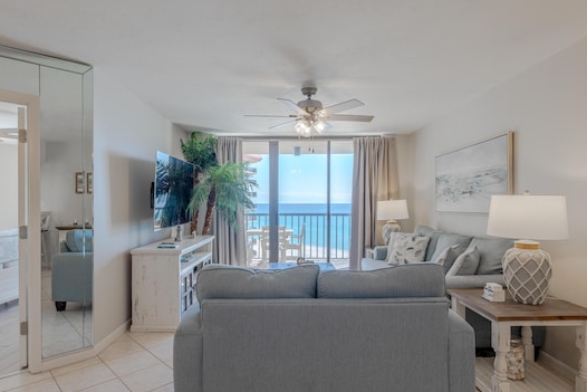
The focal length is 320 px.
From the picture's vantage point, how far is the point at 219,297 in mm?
1597

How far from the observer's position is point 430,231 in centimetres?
422

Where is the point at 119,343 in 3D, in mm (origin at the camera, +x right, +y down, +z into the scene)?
(-1590, 1350, 2851)

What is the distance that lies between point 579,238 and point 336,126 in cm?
307

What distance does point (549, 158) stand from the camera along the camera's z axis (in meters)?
2.62

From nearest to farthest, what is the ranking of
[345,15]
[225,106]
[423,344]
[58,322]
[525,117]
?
[423,344], [345,15], [58,322], [525,117], [225,106]

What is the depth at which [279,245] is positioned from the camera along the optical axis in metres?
5.44

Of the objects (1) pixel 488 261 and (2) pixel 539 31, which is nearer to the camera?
(2) pixel 539 31

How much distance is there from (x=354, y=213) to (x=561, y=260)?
3.04m

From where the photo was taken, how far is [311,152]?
566 cm

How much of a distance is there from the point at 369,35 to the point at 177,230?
9.56 feet

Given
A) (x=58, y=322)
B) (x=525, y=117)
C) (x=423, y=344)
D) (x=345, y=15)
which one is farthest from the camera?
(x=525, y=117)

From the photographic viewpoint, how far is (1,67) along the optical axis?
2233 millimetres

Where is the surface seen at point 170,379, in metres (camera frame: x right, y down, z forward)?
(-0.89, 1.33, 2.26)

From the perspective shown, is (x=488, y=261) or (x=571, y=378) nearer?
(x=571, y=378)

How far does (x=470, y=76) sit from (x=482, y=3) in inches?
48.4

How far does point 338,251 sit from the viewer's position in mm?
6425

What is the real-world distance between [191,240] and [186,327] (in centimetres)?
255

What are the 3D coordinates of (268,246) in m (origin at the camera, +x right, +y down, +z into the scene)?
(-0.43, 0.86, 5.42)

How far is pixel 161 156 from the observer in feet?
11.1

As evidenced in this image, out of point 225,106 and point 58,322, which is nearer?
point 58,322

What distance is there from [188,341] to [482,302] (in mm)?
1925

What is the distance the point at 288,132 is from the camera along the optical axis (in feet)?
17.0
